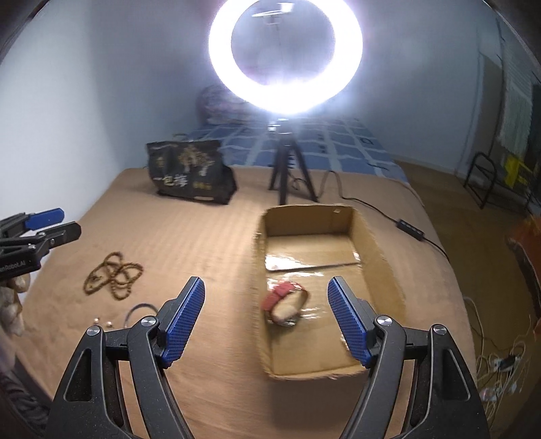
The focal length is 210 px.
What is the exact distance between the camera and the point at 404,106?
114.9cm

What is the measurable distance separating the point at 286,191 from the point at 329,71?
237mm

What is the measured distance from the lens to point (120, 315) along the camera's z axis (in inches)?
10.00

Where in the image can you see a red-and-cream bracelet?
[285,304]

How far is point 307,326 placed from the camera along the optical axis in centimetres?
24.4

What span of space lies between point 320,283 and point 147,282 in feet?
0.933

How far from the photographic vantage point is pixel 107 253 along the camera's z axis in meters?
0.351

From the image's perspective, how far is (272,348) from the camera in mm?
224

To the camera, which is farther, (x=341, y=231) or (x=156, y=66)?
(x=156, y=66)

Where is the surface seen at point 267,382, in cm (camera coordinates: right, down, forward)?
(0.1, 18.8, 19.5)

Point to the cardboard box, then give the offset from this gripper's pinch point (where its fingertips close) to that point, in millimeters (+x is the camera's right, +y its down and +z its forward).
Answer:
(371, 242), offset (159, -9, 158)

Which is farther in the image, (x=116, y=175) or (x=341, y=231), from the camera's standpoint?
(x=116, y=175)

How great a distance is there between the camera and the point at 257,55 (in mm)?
268

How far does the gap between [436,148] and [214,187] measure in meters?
1.870

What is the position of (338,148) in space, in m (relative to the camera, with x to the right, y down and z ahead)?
(0.287, -0.305, 0.760)

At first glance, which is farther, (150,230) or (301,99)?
(150,230)

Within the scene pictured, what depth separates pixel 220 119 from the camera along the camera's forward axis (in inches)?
41.55

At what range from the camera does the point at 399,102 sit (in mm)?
1141

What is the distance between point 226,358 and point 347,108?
1639mm
